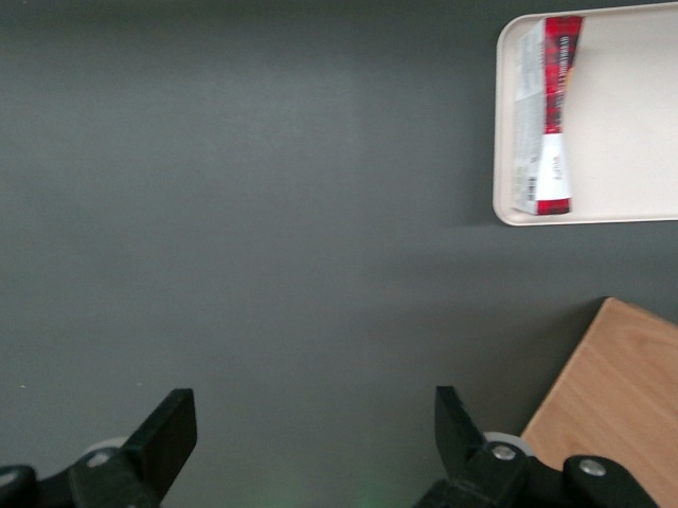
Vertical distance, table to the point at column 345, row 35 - 0.0cm
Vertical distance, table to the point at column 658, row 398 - 16.0cm
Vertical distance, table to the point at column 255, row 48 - 0.0cm
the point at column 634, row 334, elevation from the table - 8.2cm
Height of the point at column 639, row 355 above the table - 10.9cm
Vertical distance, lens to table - 59.0cm
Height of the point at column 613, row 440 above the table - 14.8cm
